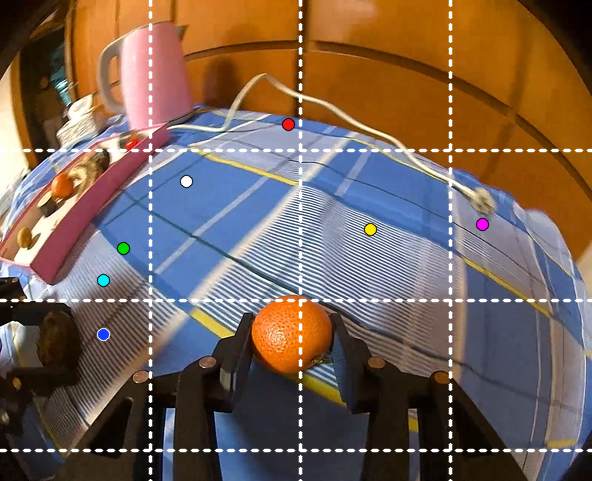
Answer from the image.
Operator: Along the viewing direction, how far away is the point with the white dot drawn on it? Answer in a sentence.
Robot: Its depth is about 21.6 cm.
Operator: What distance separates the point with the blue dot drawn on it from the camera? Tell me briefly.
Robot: About 10.5 cm.
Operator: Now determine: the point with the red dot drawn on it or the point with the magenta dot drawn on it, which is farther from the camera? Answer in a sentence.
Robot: The point with the red dot drawn on it, by depth.
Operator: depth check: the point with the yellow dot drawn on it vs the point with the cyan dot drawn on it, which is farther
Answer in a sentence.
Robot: The point with the yellow dot drawn on it sits farther back.
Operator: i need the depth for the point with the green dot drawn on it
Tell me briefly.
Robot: About 15.2 cm from the camera.
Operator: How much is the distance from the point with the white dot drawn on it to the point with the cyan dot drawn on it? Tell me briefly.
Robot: Close to 13.6 cm.
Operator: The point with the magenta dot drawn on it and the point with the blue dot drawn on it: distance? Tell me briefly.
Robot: Around 39.1 cm, point to point.
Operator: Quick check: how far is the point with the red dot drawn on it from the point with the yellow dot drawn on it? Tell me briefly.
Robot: About 26.9 cm, straight-line.
